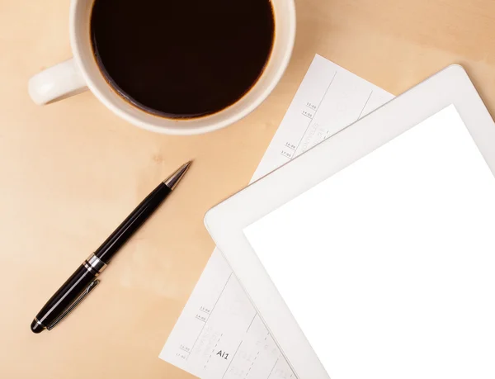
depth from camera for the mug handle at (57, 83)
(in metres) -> Looks like 0.360 metres.
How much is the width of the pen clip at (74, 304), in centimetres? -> Around 0.3 centimetres across.
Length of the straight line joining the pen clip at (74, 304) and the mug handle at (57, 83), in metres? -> ~0.144 metres
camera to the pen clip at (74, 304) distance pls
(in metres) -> Roughly 0.430 metres.
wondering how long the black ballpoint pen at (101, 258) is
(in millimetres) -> around 141 millimetres
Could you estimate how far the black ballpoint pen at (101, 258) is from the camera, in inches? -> About 16.8 inches from the camera.
